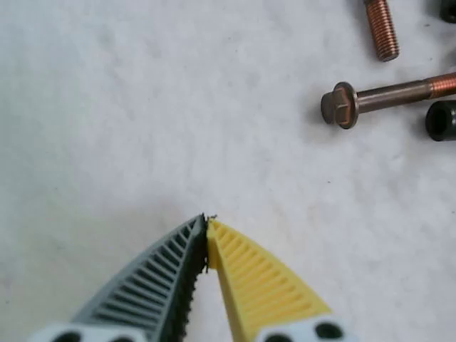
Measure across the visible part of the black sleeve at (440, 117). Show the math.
Physical size ~ 1.7 cm
Opposite edges: (440, 101), (440, 140)
Apparent size = 140 - 101 = 39 px
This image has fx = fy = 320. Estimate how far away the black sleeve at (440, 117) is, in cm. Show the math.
Depth = focal length * physical size / apparent size = 320 * 1.7 / 39 = 13.9 cm
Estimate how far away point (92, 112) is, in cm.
15.8
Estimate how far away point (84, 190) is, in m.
0.15
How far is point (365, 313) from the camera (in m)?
0.14
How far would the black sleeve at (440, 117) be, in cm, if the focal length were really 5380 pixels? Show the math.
Depth = focal length * physical size / apparent size = 5380 * 1.7 / 39 = 234.5 cm
